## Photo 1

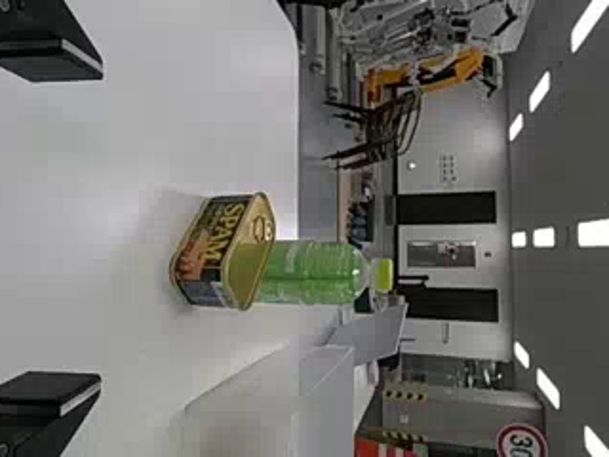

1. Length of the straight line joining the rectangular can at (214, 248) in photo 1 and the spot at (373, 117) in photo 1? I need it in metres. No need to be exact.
approx 3.6 meters
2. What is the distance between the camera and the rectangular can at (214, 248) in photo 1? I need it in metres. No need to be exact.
Approximately 0.3 meters.
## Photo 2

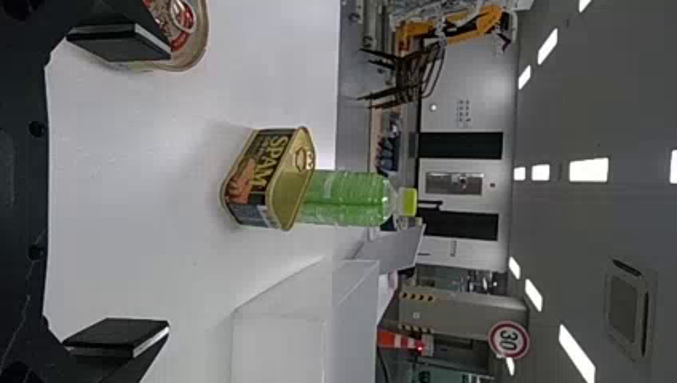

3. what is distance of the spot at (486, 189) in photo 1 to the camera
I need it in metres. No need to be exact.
About 7.5 meters from the camera.
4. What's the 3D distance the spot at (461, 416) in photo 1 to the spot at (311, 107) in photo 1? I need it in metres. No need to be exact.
Best guess: 5.8 meters.
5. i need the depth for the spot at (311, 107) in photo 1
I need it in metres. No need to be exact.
Maybe 3.7 meters.
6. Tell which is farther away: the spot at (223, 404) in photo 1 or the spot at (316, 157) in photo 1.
The spot at (316, 157) in photo 1 lies farther out.
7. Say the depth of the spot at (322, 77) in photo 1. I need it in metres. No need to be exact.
Looks like 4.0 meters.
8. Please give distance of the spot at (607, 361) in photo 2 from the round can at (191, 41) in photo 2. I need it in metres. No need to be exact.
4.8 meters
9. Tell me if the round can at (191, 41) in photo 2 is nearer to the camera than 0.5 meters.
yes
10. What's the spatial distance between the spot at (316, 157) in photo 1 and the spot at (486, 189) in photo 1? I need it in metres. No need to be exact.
Around 4.9 meters.
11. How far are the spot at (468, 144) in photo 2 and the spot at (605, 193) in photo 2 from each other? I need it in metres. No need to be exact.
Straight line: 3.9 meters.
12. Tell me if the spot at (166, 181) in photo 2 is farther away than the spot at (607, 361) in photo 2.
no
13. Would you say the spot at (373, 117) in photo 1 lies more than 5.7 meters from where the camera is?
no
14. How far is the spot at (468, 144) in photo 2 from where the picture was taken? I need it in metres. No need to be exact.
7.5 meters from the camera.
